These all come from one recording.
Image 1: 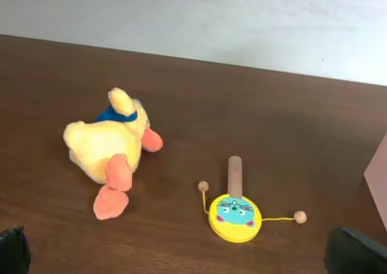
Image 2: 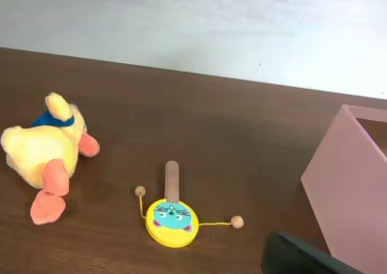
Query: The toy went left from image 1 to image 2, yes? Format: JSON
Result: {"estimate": "yes"}
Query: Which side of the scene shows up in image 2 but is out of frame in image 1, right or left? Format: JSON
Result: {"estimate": "right"}
